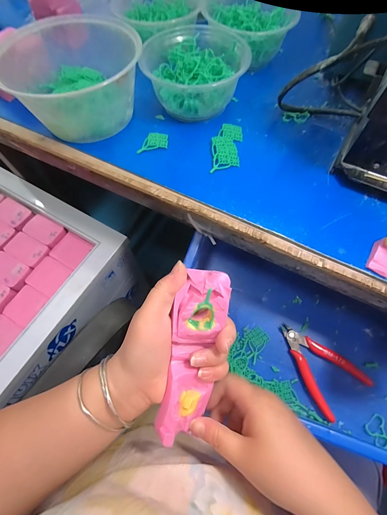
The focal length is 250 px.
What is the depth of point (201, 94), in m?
0.307
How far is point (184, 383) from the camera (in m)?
0.204
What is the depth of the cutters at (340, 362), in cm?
34.0
